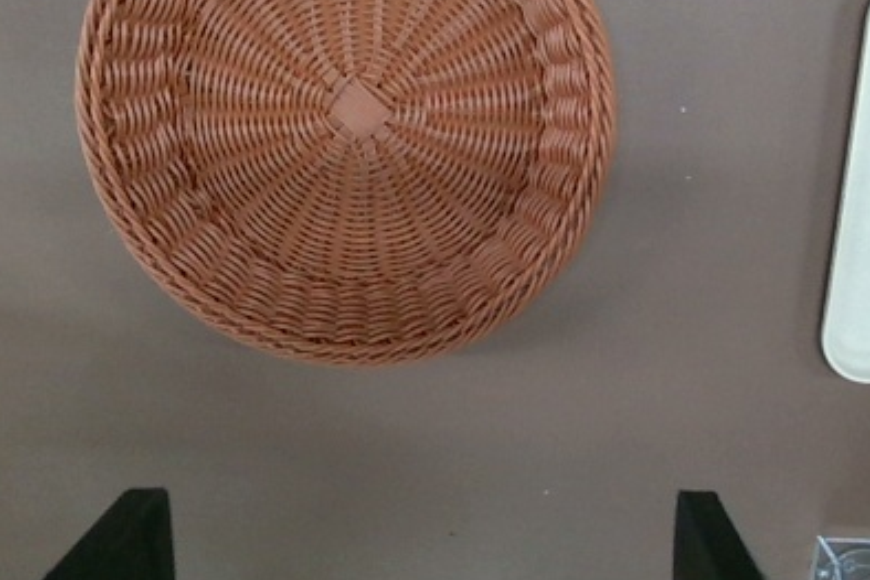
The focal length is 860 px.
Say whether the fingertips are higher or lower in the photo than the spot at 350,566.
Higher

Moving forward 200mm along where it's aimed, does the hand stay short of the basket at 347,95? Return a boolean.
True

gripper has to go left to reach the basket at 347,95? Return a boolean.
True

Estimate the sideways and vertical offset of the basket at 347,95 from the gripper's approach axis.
Left by 72mm / up by 73mm

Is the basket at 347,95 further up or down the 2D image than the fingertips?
Up

